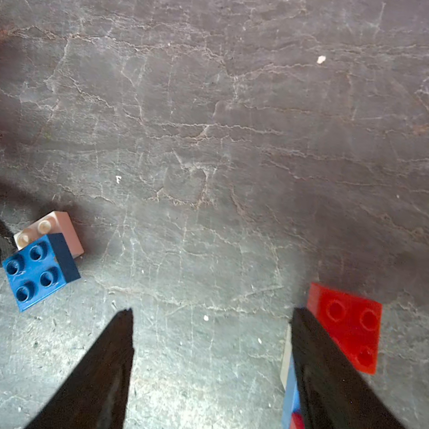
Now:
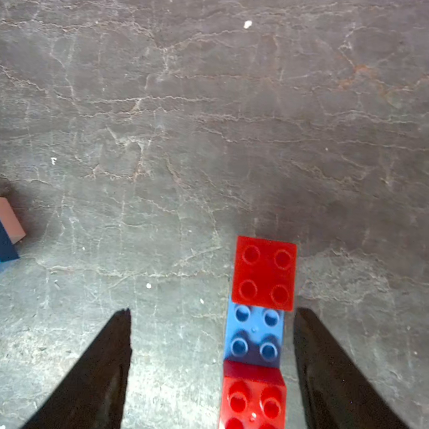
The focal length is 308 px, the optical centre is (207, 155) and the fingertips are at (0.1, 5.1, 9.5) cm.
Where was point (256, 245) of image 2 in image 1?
[340, 300]
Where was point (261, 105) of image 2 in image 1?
[331, 144]
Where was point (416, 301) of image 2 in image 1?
out of view
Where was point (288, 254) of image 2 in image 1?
[375, 315]
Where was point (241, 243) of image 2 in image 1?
[319, 293]
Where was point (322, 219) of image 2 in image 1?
[390, 269]
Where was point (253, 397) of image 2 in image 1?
out of view
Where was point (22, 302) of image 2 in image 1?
[79, 319]
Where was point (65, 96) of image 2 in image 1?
[133, 116]
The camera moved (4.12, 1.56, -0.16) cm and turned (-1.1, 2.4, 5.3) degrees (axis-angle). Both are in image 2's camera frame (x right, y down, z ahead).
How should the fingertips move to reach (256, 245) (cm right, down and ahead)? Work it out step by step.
Match in image 1: (340, 300)
Lens distortion: small
Corrected for the turn = (340, 300) rotated by (1.1, -2.4, -5.3) degrees = (336, 278)
Parallax in x = 336 - 256 = 80 px
Pixels from centre = 336 - 207 = 129 px
Depth = (focal length * move right - pixels from centre * move ahead) / parallax = (308 * 4.12 - 129 * (-0.16)) / 80 = (1268.96 - (-20.64)) / 80 = 1289.6 / 80 = 16.1 cm
Right of the camera ~ 2.6 cm
Down from the camera ~ 4.4 cm
From the fingertips = (right, down, depth) - fingertips = (2.6, 4.4, 16.1) - (0.1, 5.1, 9.5) = (2.5, -0.7, 6.6) cm
Between the fingers? no
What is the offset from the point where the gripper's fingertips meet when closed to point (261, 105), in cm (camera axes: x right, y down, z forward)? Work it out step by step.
Match in image 1: (331, 144)
Lens distortion: small
Corrected for the turn = (331, 144) rotated by (1.1, -2.4, -5.3) degrees = (315, 128)
Parallax in x = 315 - 261 = 54 px
Pixels from centre = 315 - 207 = 108 px
Depth = (focal length * move right - pixels from centre * move ahead) / parallax = (308 * 4.12 - 108 * (-0.16)) / 54 = (1268.96 - (-17.28)) / 54 = 1286.24 / 54 = 23.8 cm
Right of the camera ~ 4.2 cm
Down from the camera ~ -3.6 cm
From the fingertips = (right, down, depth) - fingertips = (4.2, -3.6, 23.8) - (0.1, 5.1, 9.5) = (4.1, -8.7, 14.3) cm
Between the fingers? no
